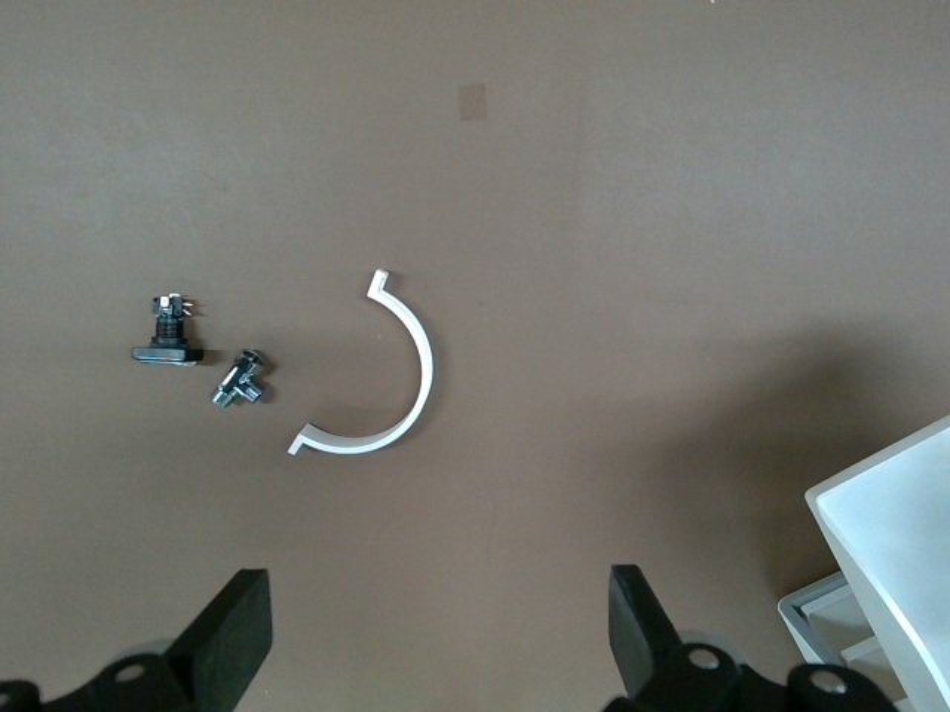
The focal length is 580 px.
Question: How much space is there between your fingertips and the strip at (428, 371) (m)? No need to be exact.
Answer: roughly 0.37 meters

